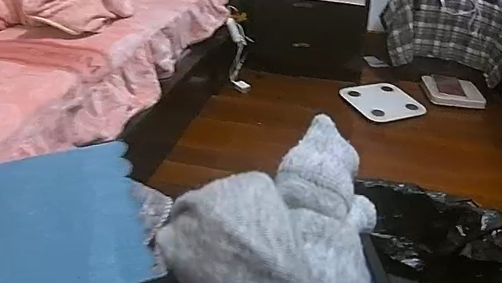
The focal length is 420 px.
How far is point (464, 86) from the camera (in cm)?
186.0
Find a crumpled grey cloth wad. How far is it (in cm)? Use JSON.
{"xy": [276, 251], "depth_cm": 8.4}
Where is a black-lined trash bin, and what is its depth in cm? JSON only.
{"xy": [474, 244], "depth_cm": 37.9}
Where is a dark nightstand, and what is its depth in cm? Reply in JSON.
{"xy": [317, 10], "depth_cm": 175.5}
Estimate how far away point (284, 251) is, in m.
0.084
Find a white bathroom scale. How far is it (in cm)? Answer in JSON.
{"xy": [382, 103], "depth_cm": 171.9}
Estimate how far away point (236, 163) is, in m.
1.362
